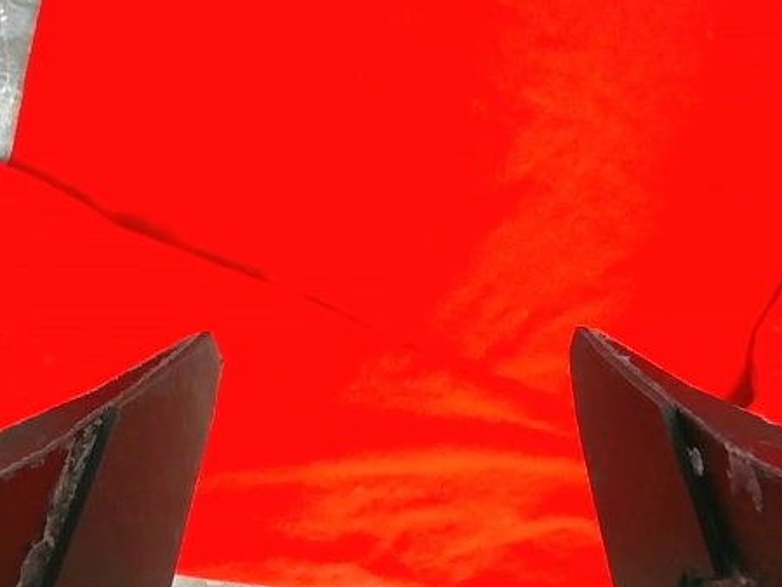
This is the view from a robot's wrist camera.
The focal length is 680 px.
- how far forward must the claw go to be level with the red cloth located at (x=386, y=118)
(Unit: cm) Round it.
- Roughly 14 cm.
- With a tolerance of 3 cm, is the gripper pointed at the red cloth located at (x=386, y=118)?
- No.
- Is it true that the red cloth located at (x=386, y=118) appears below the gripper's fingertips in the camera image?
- No.
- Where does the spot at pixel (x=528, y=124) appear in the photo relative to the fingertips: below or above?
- Above.
